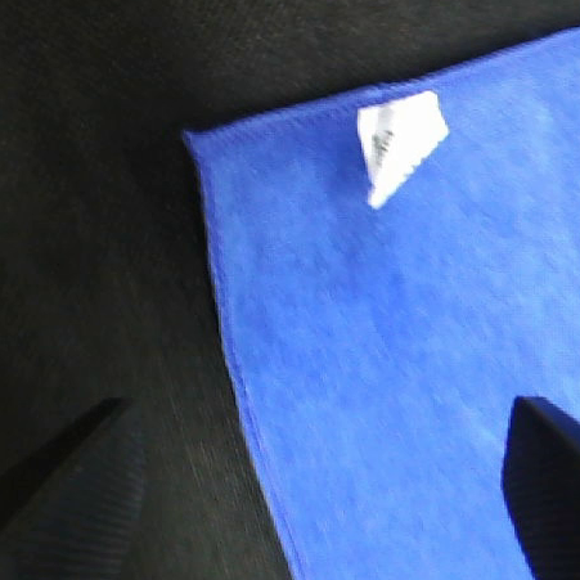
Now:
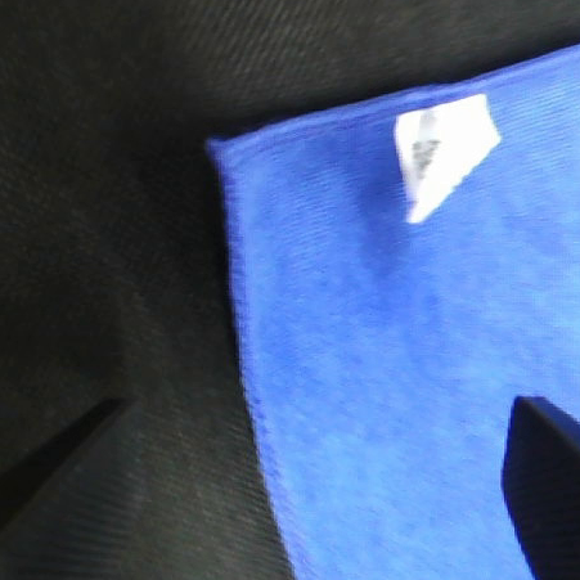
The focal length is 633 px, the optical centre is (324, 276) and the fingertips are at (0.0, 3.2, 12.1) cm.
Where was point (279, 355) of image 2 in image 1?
[257, 327]
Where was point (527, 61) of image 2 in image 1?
[472, 60]
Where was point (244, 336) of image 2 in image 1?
[225, 310]
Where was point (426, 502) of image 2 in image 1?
[397, 464]
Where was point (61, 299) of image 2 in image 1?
[63, 276]
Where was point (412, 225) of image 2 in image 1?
[376, 210]
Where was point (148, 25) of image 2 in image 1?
[135, 36]
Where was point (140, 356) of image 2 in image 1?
[133, 328]
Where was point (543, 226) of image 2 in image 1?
[498, 211]
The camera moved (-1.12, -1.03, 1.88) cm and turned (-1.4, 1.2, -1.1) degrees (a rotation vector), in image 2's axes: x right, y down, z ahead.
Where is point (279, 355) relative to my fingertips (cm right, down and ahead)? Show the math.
Same point in image 1: (257, 327)
Lens distortion: small
Corrected for the turn = (257, 327) rotated by (1.4, -1.2, 1.1) degrees = (243, 310)
Parallax in y = 310 - 355 = -45 px
Pixels from centre = 310 - 276 = 34 px
Depth = (focal length * move down - pixels from centre * move ahead) / parallax = (633 * (-1.03) - 34 * 1.88) / (-45) = (-651.99 - 63.92) / (-45) = -715.91 / (-45) = 15.9 cm
Right of the camera = (x - centre x) * depth / focal length = (279 - 324) * 15.9 / 633 = -1.1 cm
Down from the camera = (y - centre y) * depth / focal length = (355 - 276) * 15.9 / 633 = 2.0 cm
Offset = (right, down, depth) - fingertips = (-1.1, 2.0, 15.9) - (0.0, 3.2, 12.1) = (-1.1, -1.2, 3.8) cm
Would the fingertips close on that exact spot? no
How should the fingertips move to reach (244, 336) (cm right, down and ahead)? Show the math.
Same point in image 1: (225, 310)
Lens distortion: small
Corrected for the turn = (225, 310) rotated by (1.4, -1.2, 1.1) degrees = (211, 293)
Parallax in y = 293 - 336 = -43 px
Pixels from centre = 293 - 276 = 17 px
Depth = (focal length * move down - pixels from centre * move ahead) / parallax = (633 * (-1.03) - 17 * 1.88) / (-43) = (-651.99 - 31.96) / (-43) = -683.95 / (-43) = 15.9 cm
Right of the camera = (x - centre x) * depth / focal length = (244 - 324) * 15.9 / 633 = -2.0 cm
Down from the camera = (y - centre y) * depth / focal length = (336 - 276) * 15.9 / 633 = 1.5 cm
Offset = (right, down, depth) - fingertips = (-2.0, 1.5, 15.9) - (0.0, 3.2, 12.1) = (-2.0, -1.7, 3.8) cm
Would the fingertips close on that exact spot? no
